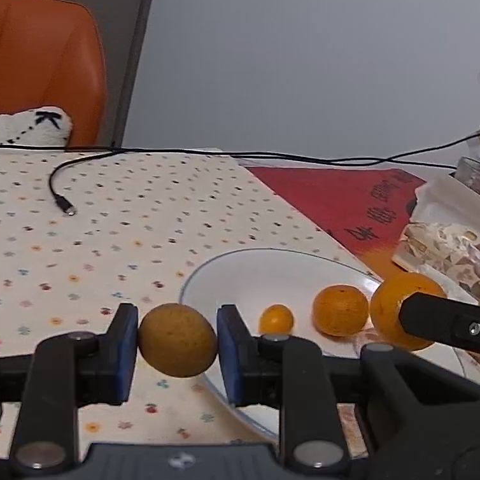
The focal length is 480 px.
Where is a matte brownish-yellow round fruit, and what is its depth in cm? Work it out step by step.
Pixel: (176, 334)
Endpoints: (177, 303), (177, 377)
Apparent span = 377 - 303 = 74 px
Actual span ≈ 2.2 cm
Depth = focal length · actual span / apparent span = 480 · 2.2 / 74 = 14.3 cm
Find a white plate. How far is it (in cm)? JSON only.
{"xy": [253, 279], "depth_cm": 35.4}
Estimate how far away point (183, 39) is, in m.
1.597
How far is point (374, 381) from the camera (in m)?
0.082
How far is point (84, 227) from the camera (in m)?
0.417
